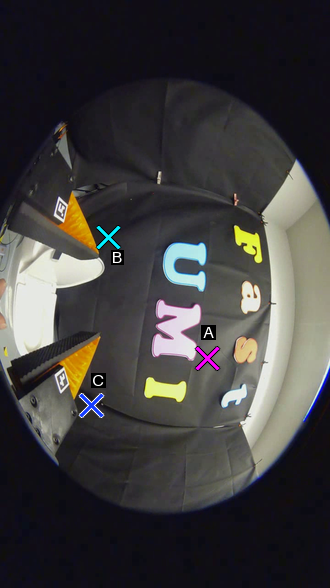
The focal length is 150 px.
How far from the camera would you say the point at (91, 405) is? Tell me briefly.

83.5 cm, roughly.

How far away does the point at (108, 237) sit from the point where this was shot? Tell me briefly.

Somewhere near 105.3 cm.

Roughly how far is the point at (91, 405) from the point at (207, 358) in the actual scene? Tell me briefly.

Just about 114.3 cm.

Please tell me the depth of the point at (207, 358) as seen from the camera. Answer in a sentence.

It's roughly 93.7 cm from the lens.

